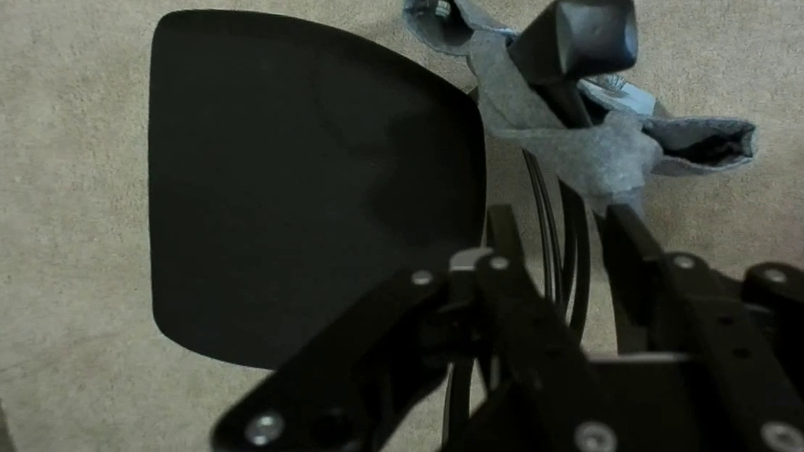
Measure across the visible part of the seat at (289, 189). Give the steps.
Real size ≈ 42.3 cm
Opposite edges: (148, 189), (486, 189)
Size in the image = 486 − 148 = 338 px
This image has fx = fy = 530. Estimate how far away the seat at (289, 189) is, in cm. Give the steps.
Distance from the camera = focal length × real size / size in the image = 530 × 42.3 / 338 = 66.3 cm
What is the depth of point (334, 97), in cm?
62.5
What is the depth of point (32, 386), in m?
1.400
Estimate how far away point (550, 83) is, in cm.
19.9
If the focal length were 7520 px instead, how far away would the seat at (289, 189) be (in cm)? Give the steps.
Distance from the camera = focal length × real size / size in the image = 7520 × 42.3 / 338 = 941.1 cm
